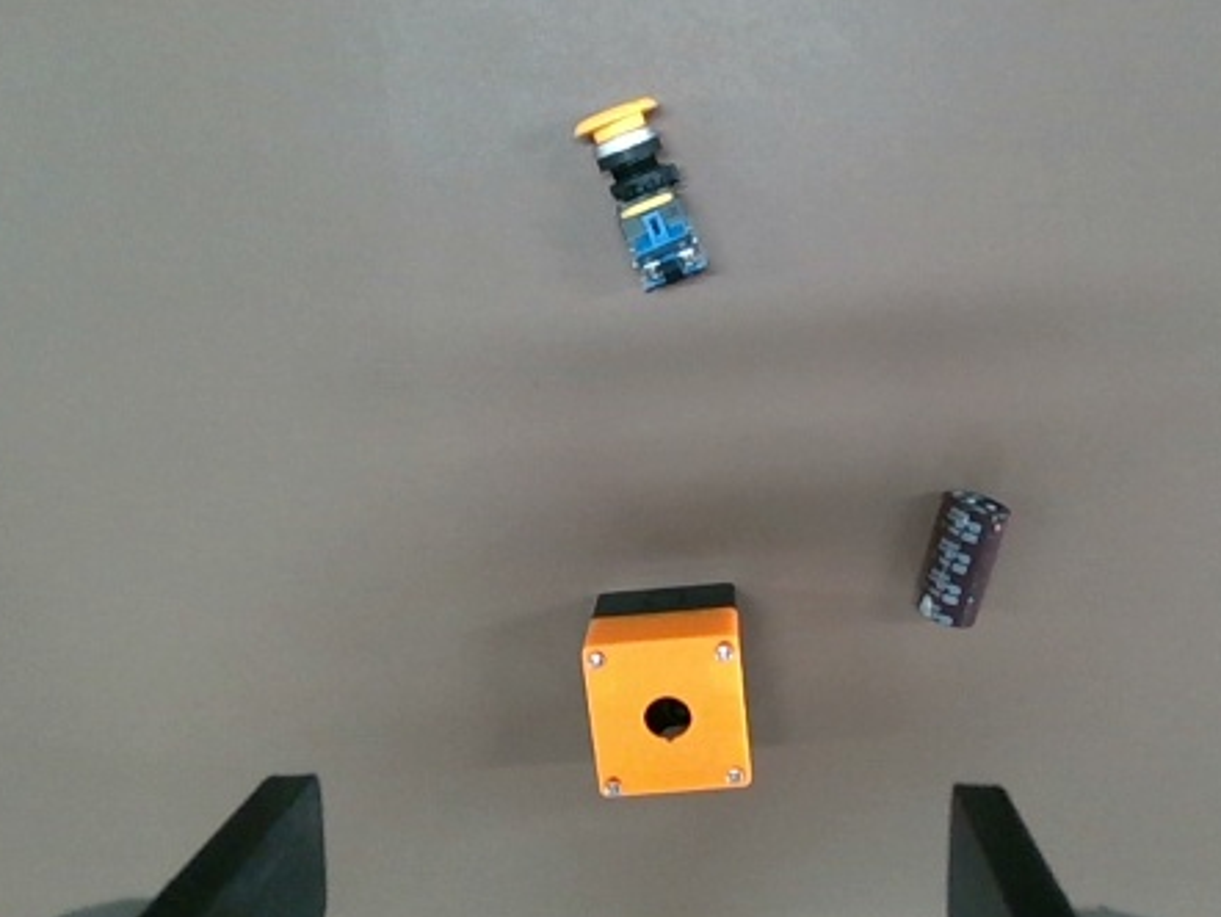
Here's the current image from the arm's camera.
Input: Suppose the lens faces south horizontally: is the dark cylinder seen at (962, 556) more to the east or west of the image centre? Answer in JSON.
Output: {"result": "west"}
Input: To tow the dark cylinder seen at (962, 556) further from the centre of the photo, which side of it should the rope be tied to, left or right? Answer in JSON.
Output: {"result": "right"}
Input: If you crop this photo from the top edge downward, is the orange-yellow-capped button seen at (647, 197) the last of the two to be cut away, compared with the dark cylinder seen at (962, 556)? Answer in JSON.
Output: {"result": "no"}
